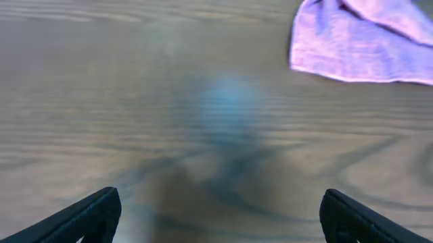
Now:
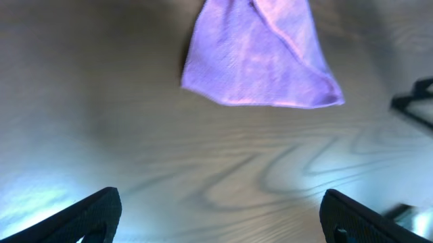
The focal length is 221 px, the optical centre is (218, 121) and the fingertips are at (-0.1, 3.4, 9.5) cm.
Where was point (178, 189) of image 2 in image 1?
[306, 163]
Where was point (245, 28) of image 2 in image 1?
[341, 25]
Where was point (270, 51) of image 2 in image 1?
[375, 38]
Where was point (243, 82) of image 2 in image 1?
[352, 63]
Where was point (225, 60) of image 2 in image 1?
[328, 47]
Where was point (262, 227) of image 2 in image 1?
out of view
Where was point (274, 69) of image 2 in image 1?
[386, 50]
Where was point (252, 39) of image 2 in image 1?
[352, 32]
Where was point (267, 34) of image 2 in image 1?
[367, 27]
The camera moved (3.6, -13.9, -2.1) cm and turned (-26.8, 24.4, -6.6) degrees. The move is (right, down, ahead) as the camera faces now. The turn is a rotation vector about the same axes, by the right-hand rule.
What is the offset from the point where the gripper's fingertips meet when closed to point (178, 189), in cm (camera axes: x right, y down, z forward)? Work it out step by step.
In image 1: (306, 163)
Lens distortion: small
Corrected for the turn = (306, 163) rotated by (26.8, -24.4, 6.6) degrees = (208, 61)
Parallax in y = 61 - 189 = -128 px
Pixels from centre = 61 - 121 = -60 px
Depth = (focal length · move down - pixels from centre · move ahead) / parallax = (221 · (-13.9) - (-60) · (-2.1)) / (-128) = (-3071.9 - 126) / (-128) = -3197.9 / (-128) = 25.0 cm
Right of the camera = (x - centre x) · depth / focal length = (178 - 218) · 25.0 / 221 = -4.5 cm
Down from the camera = (y - centre y) · depth / focal length = (189 - 121) · 25.0 / 221 = 7.7 cm
Offset = (right, down, depth) - fingertips = (-4.5, 7.7, 25.0) - (-0.1, 3.4, 9.5) = (-4.4, 4.3, 15.5) cm
Between the fingers? no
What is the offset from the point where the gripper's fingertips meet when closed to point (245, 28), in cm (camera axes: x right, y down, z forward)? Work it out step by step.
In image 1: (341, 25)
Lens distortion: small
Corrected for the turn = (341, 25) rotated by (26.8, -24.4, 6.6) degrees = (275, -94)
Parallax in y = -94 - 28 = -122 px
Pixels from centre = -94 - 121 = -215 px
Depth = (focal length · move down - pixels from centre · move ahead) / parallax = (221 · (-13.9) - (-215) · (-2.1)) / (-122) = (-3071.9 - 451.5) / (-122) = -3523.4 / (-122) = 28.9 cm
Right of the camera ≈ 3.6 cm
Down from the camera ≈ -12.3 cm
Offset = (right, down, depth) - fingertips = (3.6, -12.3, 28.9) - (-0.1, 3.4, 9.5) = (3.7, -15.7, 19.4) cm
Between the fingers? no
